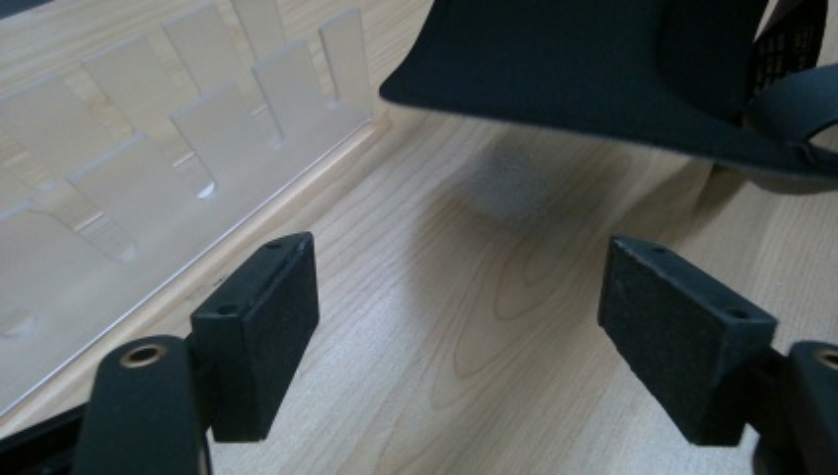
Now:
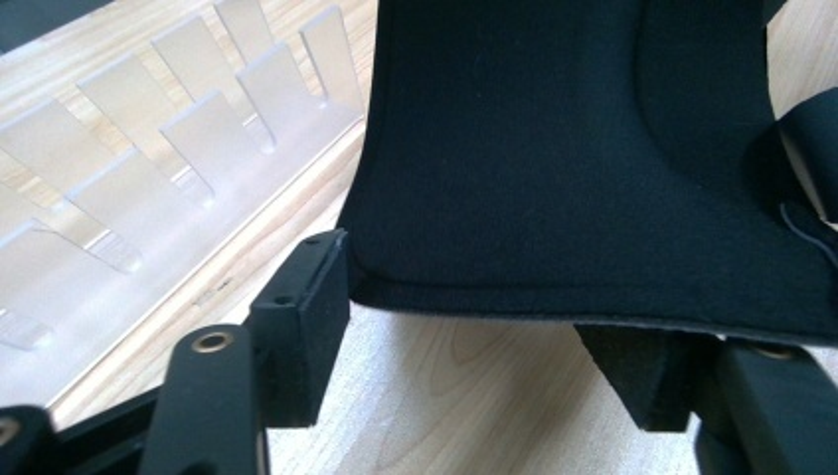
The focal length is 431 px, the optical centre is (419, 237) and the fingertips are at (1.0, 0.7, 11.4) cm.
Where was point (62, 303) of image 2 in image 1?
[46, 289]
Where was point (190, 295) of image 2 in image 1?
[182, 290]
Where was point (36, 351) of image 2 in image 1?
[16, 338]
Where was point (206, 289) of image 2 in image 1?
[200, 285]
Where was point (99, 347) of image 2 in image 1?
[83, 338]
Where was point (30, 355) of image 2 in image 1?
[9, 342]
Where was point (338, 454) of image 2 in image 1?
[334, 464]
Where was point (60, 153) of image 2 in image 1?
[53, 128]
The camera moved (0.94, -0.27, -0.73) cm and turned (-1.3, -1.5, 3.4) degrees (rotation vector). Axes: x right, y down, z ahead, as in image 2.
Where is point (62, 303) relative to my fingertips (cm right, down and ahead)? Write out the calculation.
Same point in image 1: (46, 289)
Lens distortion: small
With the camera's turn undone = (46, 289) rotated by (1.3, 1.5, -3.4) degrees = (70, 299)
Disparity in x = 70 - 62 = 8 px, too small to triangulate
Depth ≈ 17.3 cm
Right of the camera ≈ -14.5 cm
Down from the camera ≈ 2.7 cm
From the fingertips = (right, down, depth) - fingertips = (-14.5, 2.7, 17.3) - (1.0, 0.7, 11.4) = (-15.5, 2.0, 5.9) cm
Between the fingers? no
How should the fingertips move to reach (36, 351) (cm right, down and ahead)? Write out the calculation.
Same point in image 1: (16, 338)
Lens distortion: small
With the camera's turn undone = (16, 338) rotated by (1.3, 1.5, -3.4) degrees = (45, 348)
Disparity in x = 45 - 36 = 9 px, too small to triangulate
Depth ≈ 17.0 cm
Right of the camera ≈ -15.3 cm
Down from the camera ≈ 4.5 cm
From the fingertips = (right, down, depth) - fingertips = (-15.3, 4.5, 17.0) - (1.0, 0.7, 11.4) = (-16.3, 3.8, 5.6) cm
Between the fingers? no
